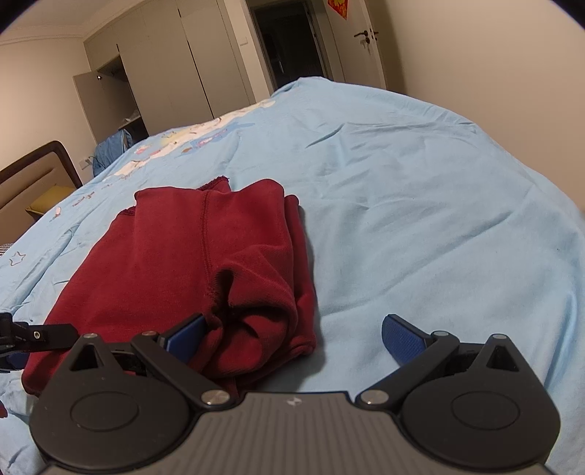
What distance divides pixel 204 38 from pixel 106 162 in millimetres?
1694

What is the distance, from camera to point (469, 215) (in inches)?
7.03

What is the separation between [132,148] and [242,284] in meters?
1.85

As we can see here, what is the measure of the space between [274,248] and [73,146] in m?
3.10

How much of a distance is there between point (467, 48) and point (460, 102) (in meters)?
0.45

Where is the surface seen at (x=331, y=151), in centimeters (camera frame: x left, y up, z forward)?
(-5.2, 14.2, 37.6)

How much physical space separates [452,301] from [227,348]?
0.14m

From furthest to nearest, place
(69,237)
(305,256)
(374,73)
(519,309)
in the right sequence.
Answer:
(374,73) → (69,237) → (305,256) → (519,309)

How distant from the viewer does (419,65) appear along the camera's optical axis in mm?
1708

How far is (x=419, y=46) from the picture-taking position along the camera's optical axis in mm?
1548

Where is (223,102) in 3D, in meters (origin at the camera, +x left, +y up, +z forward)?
(0.783, 1.597, 2.584)

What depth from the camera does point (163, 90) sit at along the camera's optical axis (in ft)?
7.90

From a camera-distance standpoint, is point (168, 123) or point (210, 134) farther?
point (168, 123)

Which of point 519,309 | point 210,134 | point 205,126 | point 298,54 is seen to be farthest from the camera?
point 298,54

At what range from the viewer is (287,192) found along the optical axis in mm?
303

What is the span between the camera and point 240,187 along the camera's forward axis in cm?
36.3

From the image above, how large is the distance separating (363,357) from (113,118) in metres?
3.77

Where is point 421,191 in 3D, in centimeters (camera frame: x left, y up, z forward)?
(-11.3, 5.3, 22.4)

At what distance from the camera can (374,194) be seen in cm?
24.4

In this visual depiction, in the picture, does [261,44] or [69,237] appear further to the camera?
[261,44]

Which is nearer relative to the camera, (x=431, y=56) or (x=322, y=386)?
(x=322, y=386)

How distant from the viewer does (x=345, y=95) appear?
675 mm

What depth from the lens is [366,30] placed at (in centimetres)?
163.1
